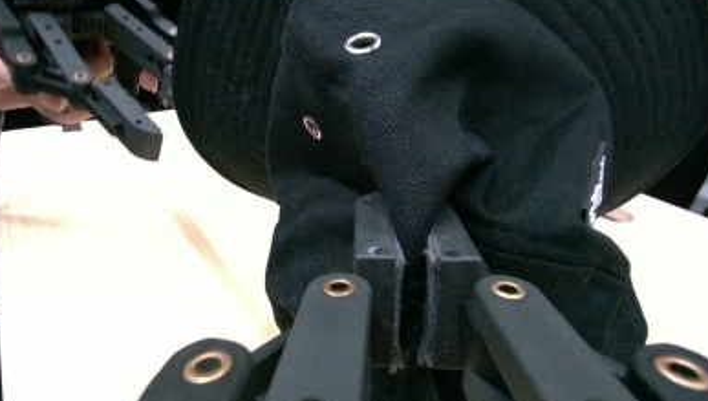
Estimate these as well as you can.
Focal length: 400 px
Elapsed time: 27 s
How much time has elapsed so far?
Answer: 27 seconds have elapsed.
Is point (37, 330) nearer the camera than point (344, 171) is? Answer yes or no.
Answer: no
Along the camera's optical axis, how much farther is point (75, 242) than the hat at (485, 112)? Roughly is fine. Say it as you would aloud.
Answer: two hundred forty millimetres
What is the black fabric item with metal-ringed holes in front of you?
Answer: It's a hat with a brim.
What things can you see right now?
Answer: A black hat, gripper jaws, another gripper, part of a hand, a pale tabletop
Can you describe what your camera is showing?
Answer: My gripper's jaws are at a black fabric hat above a pale tabletop, with another black gripper and part of a hand at the upper left.
Checking: how far is point (311, 17) from my camera right now? Roughly is fine. Say it as you would aloud.
Answer: ninety-two millimetres
